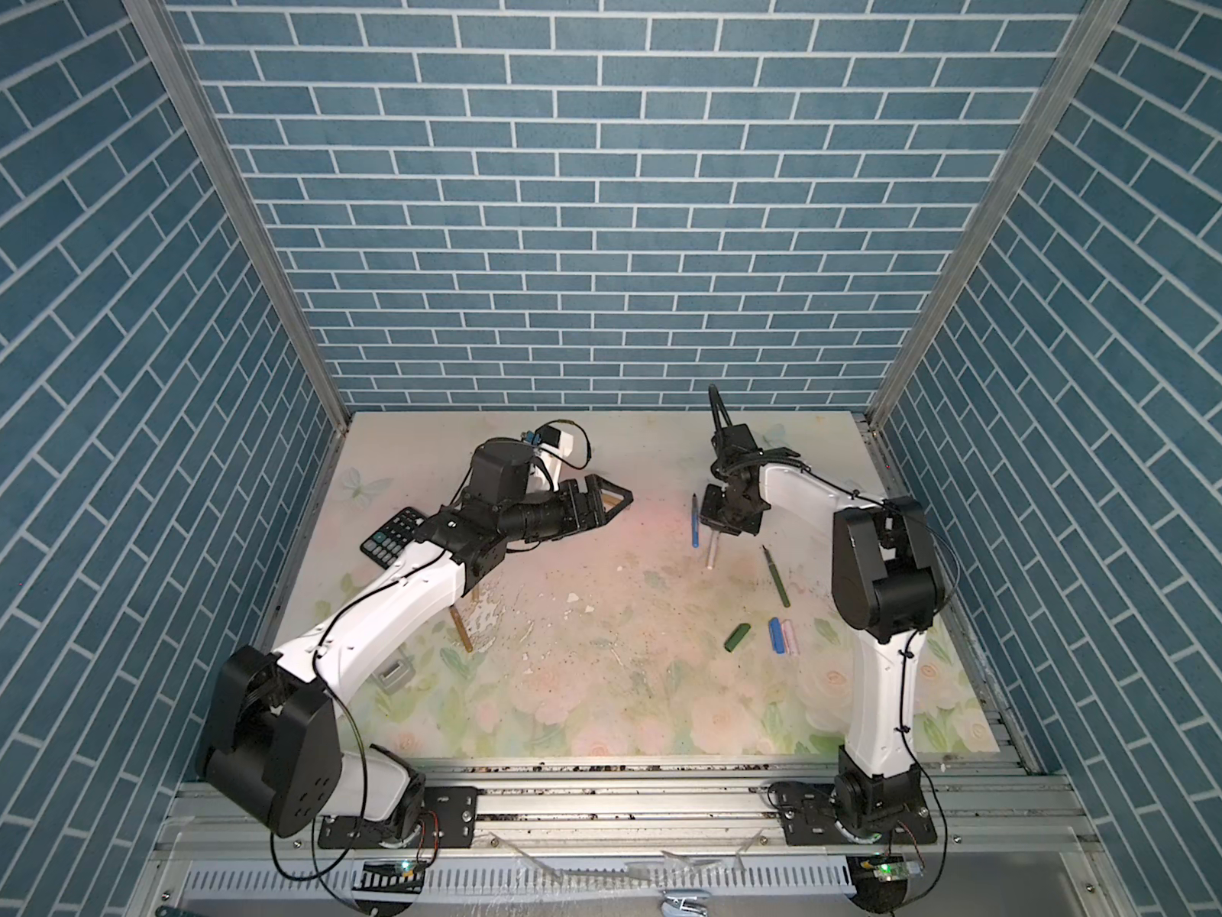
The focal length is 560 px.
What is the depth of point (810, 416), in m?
1.25
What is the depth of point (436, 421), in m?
1.23
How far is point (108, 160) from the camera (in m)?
0.67
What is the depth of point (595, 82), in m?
0.78
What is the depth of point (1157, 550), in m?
0.65
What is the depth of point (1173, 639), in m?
0.64
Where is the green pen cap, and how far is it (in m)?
(743, 630), 0.923 m
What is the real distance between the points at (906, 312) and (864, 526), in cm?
68.4
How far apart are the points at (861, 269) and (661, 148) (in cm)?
42.7
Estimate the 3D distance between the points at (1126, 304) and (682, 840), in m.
0.88
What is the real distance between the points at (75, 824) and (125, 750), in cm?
8.5
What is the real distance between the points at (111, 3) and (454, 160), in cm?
42.5
